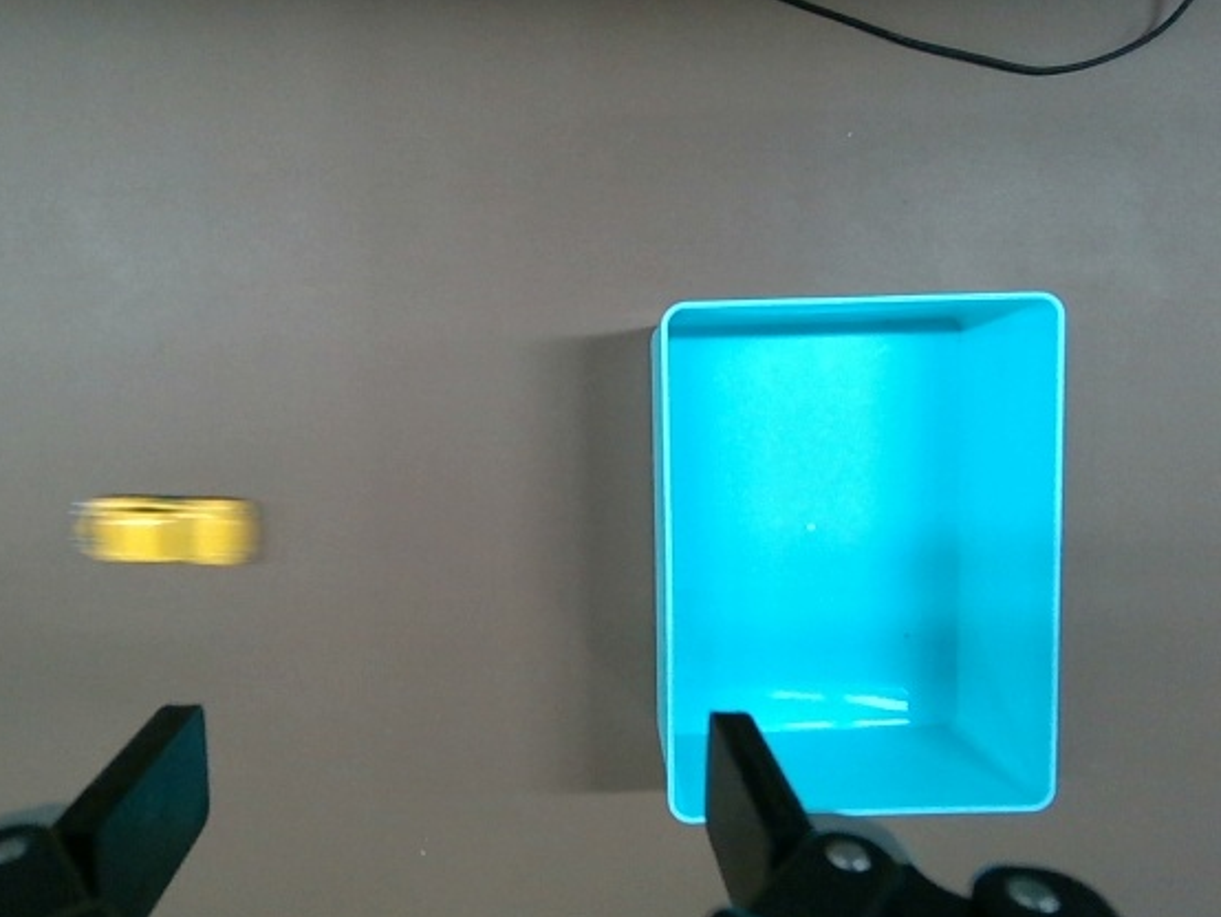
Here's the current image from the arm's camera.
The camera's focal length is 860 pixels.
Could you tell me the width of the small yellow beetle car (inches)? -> 1.8 inches
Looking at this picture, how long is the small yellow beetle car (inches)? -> 5.3 inches
